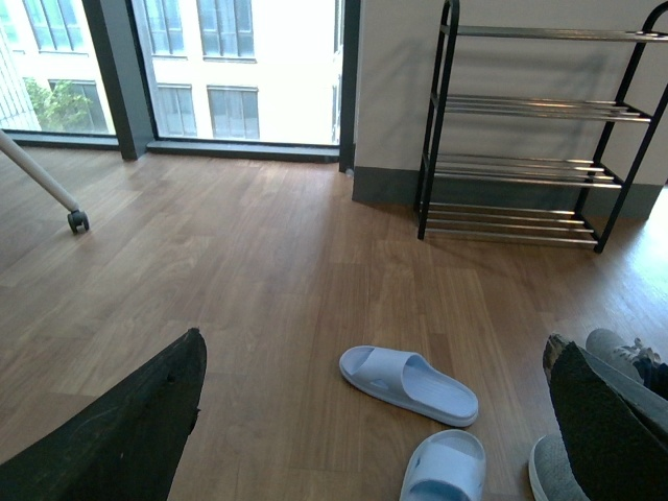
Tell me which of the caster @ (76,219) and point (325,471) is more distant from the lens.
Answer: the caster @ (76,219)
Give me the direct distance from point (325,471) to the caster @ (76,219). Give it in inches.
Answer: approx. 40.1 inches
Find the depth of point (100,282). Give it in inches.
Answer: approx. 38.1 inches
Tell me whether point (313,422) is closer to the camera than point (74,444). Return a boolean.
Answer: false
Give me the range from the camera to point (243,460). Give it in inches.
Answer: approx. 23.7 inches
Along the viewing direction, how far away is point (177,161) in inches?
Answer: approx. 65.6 inches
